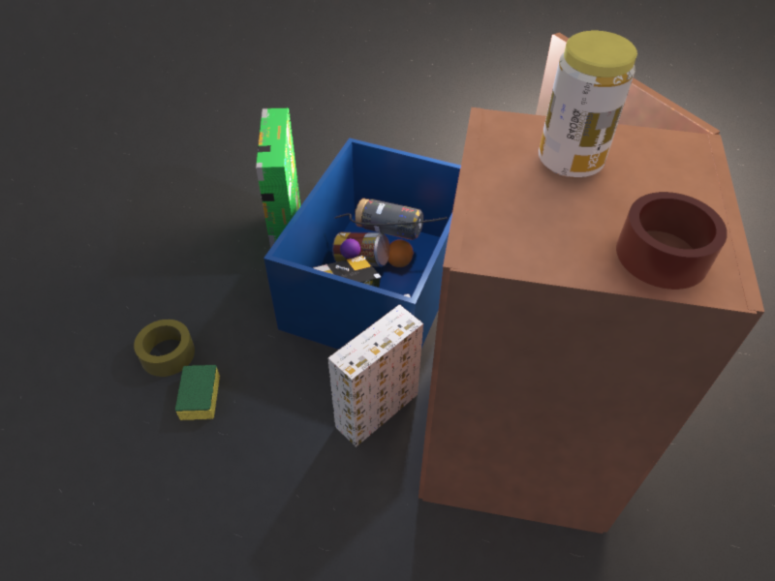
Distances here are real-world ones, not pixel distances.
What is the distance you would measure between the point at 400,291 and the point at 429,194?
0.765 feet

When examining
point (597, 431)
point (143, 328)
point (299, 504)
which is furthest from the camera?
point (143, 328)

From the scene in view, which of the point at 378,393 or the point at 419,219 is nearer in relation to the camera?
the point at 378,393

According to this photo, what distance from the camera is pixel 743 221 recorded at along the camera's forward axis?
1.608 m

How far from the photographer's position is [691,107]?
1.931 m

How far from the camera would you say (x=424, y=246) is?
1538 millimetres

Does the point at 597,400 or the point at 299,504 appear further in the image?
the point at 299,504

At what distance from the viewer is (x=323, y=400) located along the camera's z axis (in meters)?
1.265

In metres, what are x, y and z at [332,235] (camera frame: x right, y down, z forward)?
(-0.127, -0.127, 1.503)

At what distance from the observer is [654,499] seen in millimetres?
1139

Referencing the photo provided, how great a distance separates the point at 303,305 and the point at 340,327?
0.085m

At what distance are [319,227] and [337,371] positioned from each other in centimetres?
44.7

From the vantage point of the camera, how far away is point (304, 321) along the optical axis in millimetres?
1316

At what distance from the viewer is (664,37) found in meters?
2.201

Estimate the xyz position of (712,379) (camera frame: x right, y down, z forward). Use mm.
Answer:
(372, 102, 743)

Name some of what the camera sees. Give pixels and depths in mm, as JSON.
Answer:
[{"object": "jar", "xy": [388, 216], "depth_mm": 1389}, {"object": "box", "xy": [277, 171], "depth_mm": 1262}]

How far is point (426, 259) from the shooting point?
1509mm

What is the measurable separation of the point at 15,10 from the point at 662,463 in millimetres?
2496
